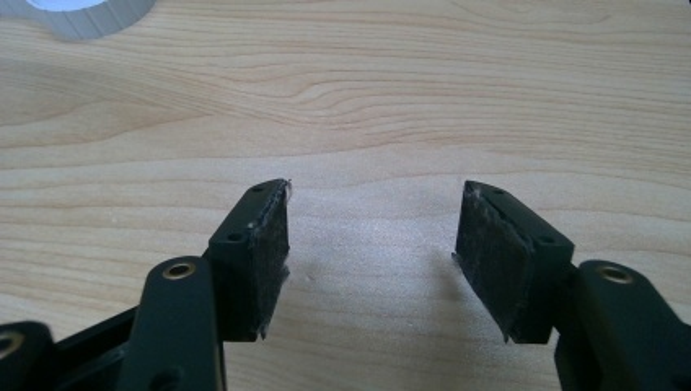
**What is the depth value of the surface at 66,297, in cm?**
Around 11.5 centimetres.

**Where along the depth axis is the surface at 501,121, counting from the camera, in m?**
Around 0.144 metres.

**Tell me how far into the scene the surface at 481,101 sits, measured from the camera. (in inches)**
Around 5.9 inches.

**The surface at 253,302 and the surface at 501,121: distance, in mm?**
Around 121 millimetres.

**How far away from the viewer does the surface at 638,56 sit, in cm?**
Around 16.0 centimetres.

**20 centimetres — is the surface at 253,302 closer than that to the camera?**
Yes.

